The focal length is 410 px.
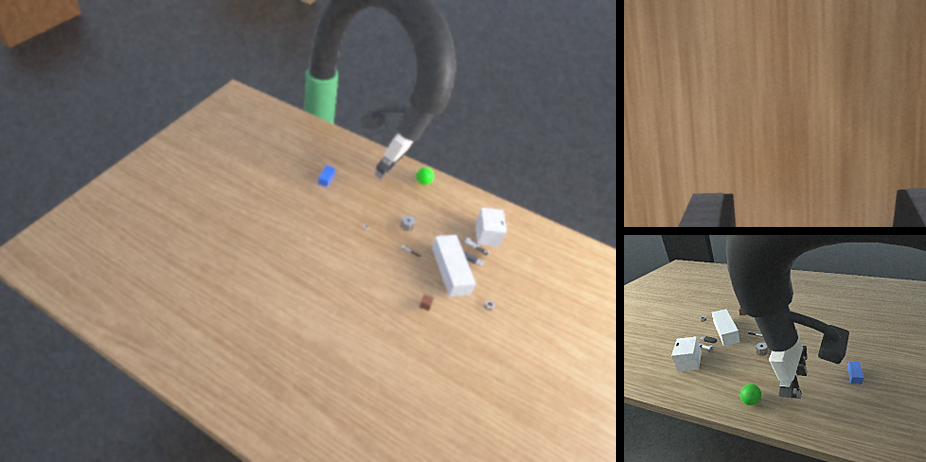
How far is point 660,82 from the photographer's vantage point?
134 millimetres

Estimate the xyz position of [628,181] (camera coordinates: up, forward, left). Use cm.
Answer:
(-2.4, 14.2, 5.1)

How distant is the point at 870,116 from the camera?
126mm

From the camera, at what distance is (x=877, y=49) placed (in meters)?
0.123

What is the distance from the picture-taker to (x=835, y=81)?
126 millimetres

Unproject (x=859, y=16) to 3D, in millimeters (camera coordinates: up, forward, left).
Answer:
(28, 122, -24)

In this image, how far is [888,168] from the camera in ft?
0.420

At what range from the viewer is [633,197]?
0.470ft

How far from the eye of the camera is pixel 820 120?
0.129 meters

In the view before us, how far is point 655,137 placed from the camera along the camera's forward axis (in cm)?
13.8

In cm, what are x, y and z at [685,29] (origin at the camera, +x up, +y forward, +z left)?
(2.6, 13.0, 2.8)

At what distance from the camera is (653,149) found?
0.139 metres
